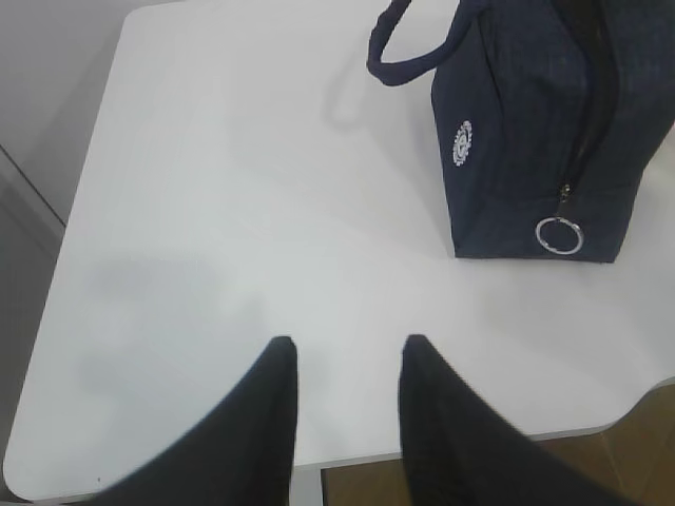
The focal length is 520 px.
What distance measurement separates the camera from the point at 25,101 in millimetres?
725

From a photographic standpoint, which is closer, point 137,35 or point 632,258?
point 632,258

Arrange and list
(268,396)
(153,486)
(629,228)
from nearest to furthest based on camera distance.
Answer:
1. (153,486)
2. (268,396)
3. (629,228)

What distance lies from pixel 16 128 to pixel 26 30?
6.36 inches

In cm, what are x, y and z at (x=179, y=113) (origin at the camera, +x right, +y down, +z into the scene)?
(-16.7, -13.0, 55.4)

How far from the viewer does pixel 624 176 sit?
1.086ft

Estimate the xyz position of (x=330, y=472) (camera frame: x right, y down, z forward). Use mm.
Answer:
(-5, 170, 376)

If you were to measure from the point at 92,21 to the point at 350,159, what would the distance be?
419 millimetres

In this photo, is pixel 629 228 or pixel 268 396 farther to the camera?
pixel 629 228

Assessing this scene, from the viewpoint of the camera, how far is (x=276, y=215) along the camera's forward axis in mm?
453

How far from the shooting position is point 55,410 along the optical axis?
359 millimetres

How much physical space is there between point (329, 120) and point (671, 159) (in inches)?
12.22

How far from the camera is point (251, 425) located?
3.16 inches

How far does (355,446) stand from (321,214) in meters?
0.196

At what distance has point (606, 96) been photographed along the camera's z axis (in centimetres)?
28.7

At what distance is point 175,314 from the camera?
0.399 meters

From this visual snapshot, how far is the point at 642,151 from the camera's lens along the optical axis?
1.031 feet

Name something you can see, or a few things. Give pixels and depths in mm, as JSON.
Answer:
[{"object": "table", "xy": [211, 211], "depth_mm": 462}]
